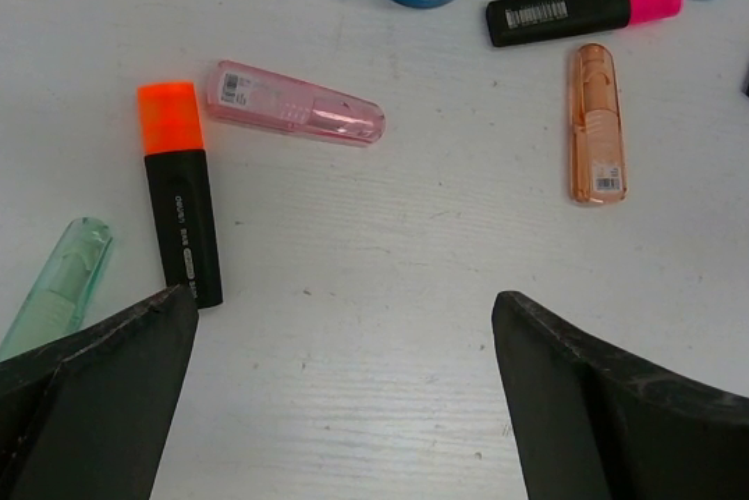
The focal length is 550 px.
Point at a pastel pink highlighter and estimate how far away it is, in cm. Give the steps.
Position in the image: (295, 102)
Edge pixels: (206, 87), (384, 123)
Size in pixels = √((384 − 206)² + (123 − 87)²) = 182 px
Actual size ≈ 8.6 cm
Depth = focal length × actual size ÷ size in pixels = 550 × 8.6 ÷ 182 = 26.0 cm
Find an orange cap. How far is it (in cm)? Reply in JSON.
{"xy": [173, 119], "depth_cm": 24.7}
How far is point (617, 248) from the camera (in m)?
0.296
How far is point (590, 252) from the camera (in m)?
0.293
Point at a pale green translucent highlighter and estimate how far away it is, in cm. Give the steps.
Position in the image: (59, 283)
Edge pixels: (33, 284), (85, 313)
Size in pixels = √((85 − 33)² + (313 − 284)²) = 60 px
Actual size ≈ 2.5 cm
Depth = focal length × actual size ÷ size in pixels = 550 × 2.5 ÷ 60 = 22.9 cm
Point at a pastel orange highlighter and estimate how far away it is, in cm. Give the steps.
Position in the image: (596, 124)
Edge pixels: (597, 43), (597, 204)
Size in pixels = 204 − 43 = 161 px
Actual size ≈ 8.5 cm
Depth = focal length × actual size ÷ size in pixels = 550 × 8.5 ÷ 161 = 29.0 cm
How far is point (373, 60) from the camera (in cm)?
27.8
